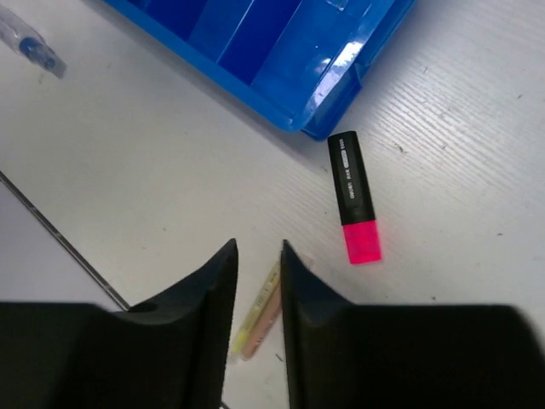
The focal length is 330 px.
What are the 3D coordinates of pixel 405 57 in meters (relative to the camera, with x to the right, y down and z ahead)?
(0.102, -0.117, 0.254)

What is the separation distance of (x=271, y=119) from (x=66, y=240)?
32.6 cm

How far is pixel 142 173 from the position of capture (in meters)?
0.351

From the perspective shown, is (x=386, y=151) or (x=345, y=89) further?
(x=386, y=151)

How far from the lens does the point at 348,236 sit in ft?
0.863

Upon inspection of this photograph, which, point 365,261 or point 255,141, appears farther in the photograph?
point 255,141

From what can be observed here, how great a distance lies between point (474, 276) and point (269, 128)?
0.666 feet

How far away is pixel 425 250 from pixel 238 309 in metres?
0.177

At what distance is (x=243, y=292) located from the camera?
1.043 ft

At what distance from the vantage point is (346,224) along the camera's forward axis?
10.37 inches

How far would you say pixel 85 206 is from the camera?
1.260ft

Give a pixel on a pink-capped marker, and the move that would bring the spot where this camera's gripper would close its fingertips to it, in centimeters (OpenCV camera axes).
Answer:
(355,209), offset (7.1, -1.7, 11.1)

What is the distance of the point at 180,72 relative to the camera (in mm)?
326

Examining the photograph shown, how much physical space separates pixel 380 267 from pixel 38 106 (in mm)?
430

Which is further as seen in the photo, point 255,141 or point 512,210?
point 255,141

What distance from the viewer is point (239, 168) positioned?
0.310 metres

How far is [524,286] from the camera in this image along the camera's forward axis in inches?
9.29

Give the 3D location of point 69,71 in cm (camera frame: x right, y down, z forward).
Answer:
(-23.4, -15.9, 38.0)
